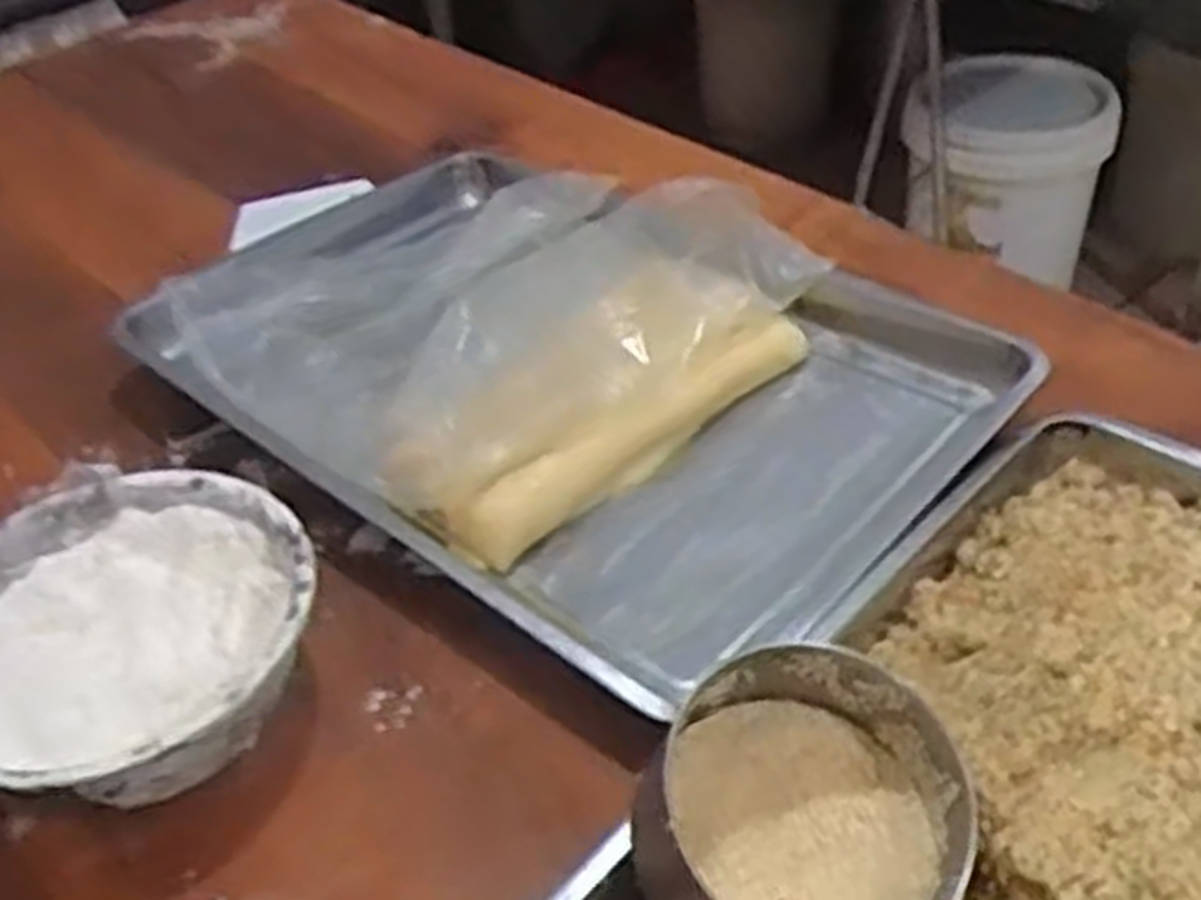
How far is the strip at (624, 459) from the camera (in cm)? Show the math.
Edge pixels: (463, 549), (800, 329)
Real size ≈ 28.0 cm
Size in pixels = sqrt((800 - 463)^2 + (549 - 329)^2) = 402 px
Focal length ≈ 1290 px
Depth = focal length * real size / size in pixels = 1290 * 28.0 / 402 = 89.9 cm
